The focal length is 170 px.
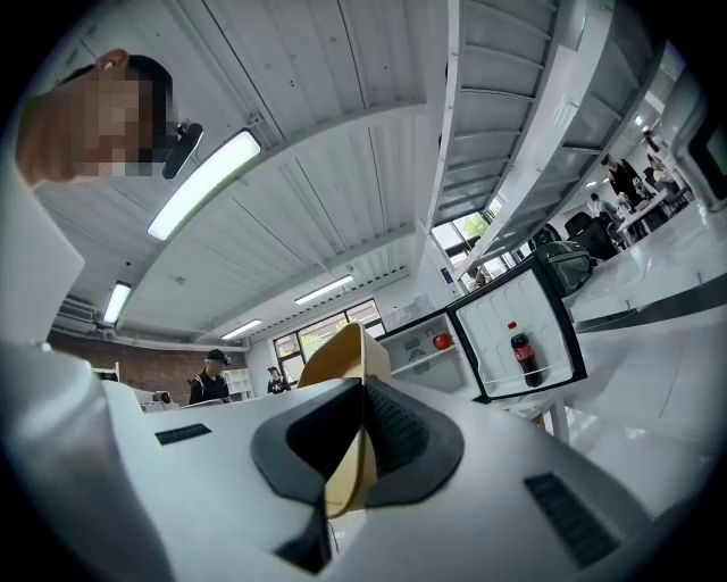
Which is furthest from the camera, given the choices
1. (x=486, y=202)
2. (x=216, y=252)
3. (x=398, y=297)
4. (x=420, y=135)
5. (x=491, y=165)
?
(x=398, y=297)

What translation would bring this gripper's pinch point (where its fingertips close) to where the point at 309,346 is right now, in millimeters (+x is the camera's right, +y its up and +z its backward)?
(-1495, -1465, -4380)

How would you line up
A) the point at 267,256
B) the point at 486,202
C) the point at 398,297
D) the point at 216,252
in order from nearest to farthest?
the point at 486,202 < the point at 216,252 < the point at 267,256 < the point at 398,297

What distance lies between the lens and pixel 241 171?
102.7 cm

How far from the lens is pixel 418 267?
13.680 ft

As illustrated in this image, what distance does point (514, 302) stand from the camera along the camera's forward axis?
1.585 feet

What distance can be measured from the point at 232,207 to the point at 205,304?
2.240 meters

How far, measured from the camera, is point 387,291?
4463 mm

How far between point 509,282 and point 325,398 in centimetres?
67.8

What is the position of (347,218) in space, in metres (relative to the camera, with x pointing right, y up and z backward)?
(-0.236, 0.994, -2.251)

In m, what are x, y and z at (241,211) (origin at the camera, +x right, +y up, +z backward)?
(-1.296, 0.835, -1.493)

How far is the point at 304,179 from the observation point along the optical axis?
149.4 cm

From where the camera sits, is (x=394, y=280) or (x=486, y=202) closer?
(x=486, y=202)

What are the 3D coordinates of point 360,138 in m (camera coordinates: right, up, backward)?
(-0.033, 1.444, -1.305)

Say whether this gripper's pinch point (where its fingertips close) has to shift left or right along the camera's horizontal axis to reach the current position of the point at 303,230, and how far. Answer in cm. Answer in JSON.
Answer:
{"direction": "left", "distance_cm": 79.0}

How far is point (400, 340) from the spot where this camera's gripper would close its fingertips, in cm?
89.5

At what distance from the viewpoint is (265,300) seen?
297.2 cm

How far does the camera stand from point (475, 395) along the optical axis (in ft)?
2.048

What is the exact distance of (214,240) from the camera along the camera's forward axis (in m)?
1.606

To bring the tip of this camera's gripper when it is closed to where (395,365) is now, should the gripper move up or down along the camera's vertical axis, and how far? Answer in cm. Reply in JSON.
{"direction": "down", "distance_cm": 36.3}

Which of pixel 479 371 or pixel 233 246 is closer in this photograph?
pixel 479 371

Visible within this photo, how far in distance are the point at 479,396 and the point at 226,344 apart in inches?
208.64

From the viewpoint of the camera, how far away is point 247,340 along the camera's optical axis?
173.57 inches

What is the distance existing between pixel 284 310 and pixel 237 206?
10.002ft

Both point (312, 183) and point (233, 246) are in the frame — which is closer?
point (312, 183)

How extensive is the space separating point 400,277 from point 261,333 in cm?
431.8

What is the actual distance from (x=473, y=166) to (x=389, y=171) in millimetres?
1247
